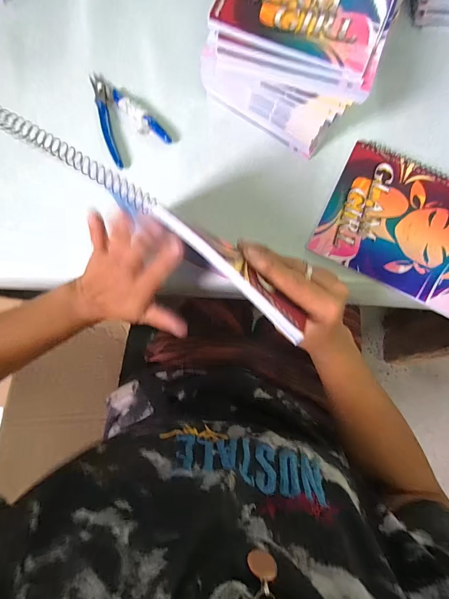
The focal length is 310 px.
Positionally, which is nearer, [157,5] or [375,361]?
[157,5]

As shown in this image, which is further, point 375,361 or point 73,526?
point 375,361

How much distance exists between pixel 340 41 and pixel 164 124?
199 mm

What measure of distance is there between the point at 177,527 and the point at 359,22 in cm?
41.7

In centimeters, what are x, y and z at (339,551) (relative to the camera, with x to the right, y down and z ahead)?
(7.5, 16.5, 20.6)

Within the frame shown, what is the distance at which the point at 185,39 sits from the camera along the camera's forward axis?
1.267ft

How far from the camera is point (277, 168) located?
0.37 meters

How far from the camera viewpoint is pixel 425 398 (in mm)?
1143

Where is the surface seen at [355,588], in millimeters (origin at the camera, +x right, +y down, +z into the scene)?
(76, 168, 183)

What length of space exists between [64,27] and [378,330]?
1157 millimetres

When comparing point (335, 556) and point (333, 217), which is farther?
point (333, 217)

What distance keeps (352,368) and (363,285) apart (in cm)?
10.3

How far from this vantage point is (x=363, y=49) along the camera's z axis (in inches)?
10.78

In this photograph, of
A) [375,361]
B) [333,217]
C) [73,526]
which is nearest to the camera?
[73,526]

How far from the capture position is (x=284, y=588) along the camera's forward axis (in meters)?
0.17

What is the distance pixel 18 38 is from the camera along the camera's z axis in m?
0.39

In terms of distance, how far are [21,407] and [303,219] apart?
48.7cm

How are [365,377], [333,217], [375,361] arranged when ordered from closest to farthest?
[365,377] → [333,217] → [375,361]

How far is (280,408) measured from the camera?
1.390ft

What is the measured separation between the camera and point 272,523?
0.738 ft

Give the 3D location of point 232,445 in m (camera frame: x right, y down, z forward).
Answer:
(0.007, 0.129, 0.278)

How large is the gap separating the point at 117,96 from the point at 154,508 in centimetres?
42.0

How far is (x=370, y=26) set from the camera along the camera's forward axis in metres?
0.28
